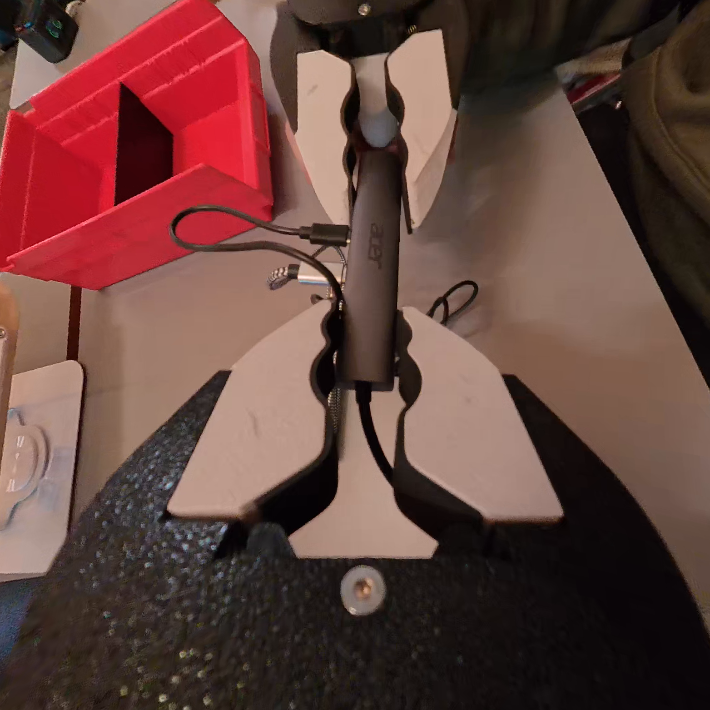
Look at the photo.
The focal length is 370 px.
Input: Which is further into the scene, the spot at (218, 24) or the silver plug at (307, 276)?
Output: The spot at (218, 24)
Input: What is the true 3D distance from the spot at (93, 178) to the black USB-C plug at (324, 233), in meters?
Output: 0.526 meters
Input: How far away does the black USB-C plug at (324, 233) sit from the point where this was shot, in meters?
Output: 0.154 meters
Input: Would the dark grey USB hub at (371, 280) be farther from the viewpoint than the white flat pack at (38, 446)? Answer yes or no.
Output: No
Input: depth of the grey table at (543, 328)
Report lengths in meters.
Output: 0.269 meters
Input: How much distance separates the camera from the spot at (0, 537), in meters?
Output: 0.433 meters
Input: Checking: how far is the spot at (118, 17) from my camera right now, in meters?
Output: 0.563 meters
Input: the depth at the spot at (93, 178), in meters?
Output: 0.502 meters
